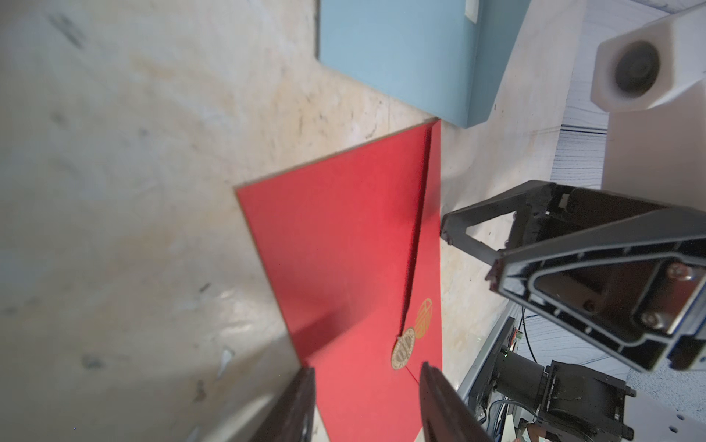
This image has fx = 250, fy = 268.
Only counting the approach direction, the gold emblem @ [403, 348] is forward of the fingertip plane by 4.2 centimeters.
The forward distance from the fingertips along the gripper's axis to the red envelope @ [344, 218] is 2.1 centimeters.
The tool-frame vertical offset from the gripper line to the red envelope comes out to 5.2 centimeters up.
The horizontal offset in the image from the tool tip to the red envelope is 0.6 centimeters left.
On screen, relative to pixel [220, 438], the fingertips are higher.
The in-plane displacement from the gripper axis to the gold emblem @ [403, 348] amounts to 2.5 centimeters right and 3.7 centimeters down.
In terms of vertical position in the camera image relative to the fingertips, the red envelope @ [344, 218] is further up.
